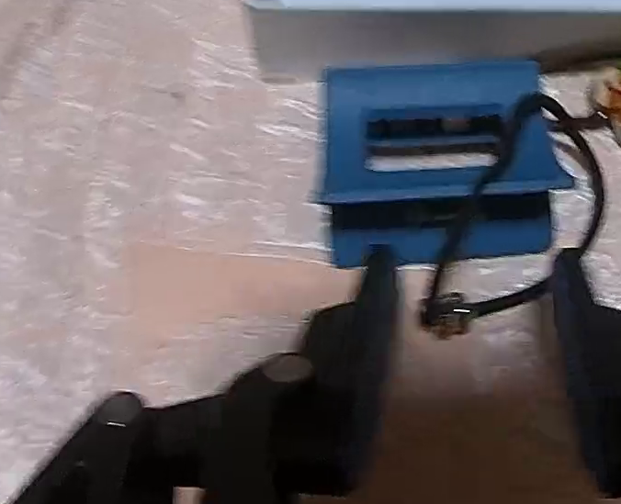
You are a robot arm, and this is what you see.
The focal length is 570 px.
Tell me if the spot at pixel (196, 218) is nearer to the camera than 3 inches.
no
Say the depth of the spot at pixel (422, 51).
6.7 inches
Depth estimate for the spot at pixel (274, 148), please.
7.0 inches
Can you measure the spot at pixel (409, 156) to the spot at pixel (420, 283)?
1.6 inches
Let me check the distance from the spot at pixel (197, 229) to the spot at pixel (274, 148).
1.4 inches
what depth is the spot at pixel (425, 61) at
6.9 inches
